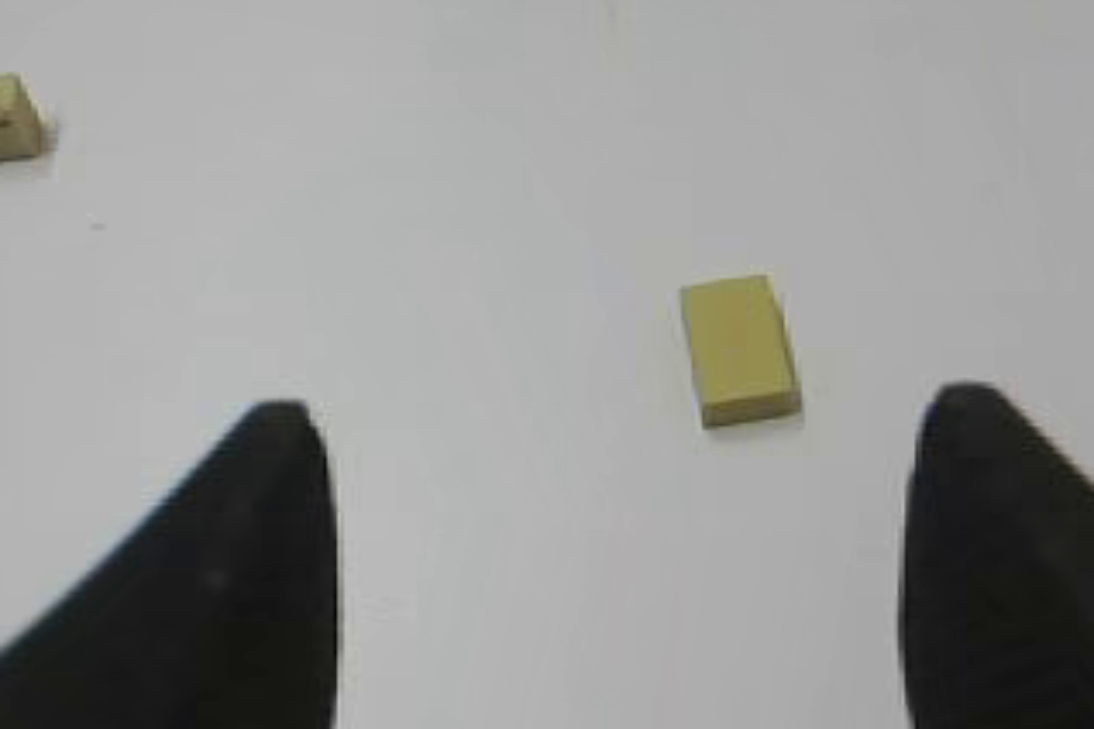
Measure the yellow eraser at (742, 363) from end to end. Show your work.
Actual size ≈ 3.3 cm
Edge pixels: (725, 279), (753, 417)
Size in the image = sqrt((753 - 725)^2 + (417 - 279)^2) = 141 px
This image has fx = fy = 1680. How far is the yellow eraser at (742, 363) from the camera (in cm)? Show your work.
Depth = focal length * actual size / size in the image = 1680 * 3.3 / 141 = 39.3 cm
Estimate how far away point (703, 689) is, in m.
0.34
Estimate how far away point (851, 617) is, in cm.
34.5
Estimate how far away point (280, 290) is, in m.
0.40
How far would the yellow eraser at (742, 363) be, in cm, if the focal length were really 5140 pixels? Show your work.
Depth = focal length * actual size / size in the image = 5140 * 3.3 / 141 = 120.3 cm
